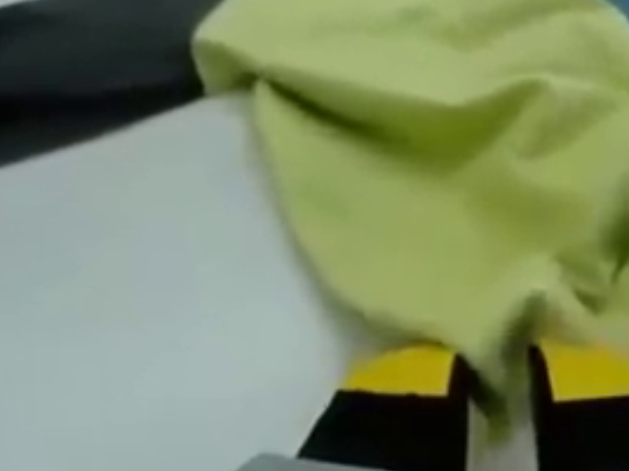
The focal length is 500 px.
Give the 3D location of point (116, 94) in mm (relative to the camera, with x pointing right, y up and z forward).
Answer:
(-91, 54, 202)

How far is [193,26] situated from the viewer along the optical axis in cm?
24.0

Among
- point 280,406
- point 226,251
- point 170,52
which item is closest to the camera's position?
point 280,406

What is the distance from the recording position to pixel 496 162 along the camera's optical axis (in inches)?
6.68

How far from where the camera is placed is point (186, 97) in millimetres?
213

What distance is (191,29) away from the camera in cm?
23.8

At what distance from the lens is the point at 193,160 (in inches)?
7.53

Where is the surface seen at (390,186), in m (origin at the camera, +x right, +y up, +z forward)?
(0.028, 0.018, 0.179)

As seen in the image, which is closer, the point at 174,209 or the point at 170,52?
the point at 174,209

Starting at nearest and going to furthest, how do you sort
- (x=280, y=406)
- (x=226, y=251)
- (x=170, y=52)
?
(x=280, y=406)
(x=226, y=251)
(x=170, y=52)

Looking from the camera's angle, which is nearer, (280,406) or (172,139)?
(280,406)

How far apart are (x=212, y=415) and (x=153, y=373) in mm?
21

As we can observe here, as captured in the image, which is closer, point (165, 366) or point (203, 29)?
point (165, 366)

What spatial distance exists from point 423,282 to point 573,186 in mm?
63

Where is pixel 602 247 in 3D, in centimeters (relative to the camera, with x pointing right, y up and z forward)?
(9.3, -0.6, 14.4)

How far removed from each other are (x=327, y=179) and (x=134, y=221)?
0.241ft

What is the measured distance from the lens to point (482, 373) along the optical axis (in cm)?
11.9

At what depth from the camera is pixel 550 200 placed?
154 millimetres

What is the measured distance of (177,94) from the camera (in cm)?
21.3

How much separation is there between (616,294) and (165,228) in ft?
0.517

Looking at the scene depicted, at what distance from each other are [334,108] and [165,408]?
0.427ft

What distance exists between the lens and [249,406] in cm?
13.5

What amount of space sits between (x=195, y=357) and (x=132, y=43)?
6.26 inches
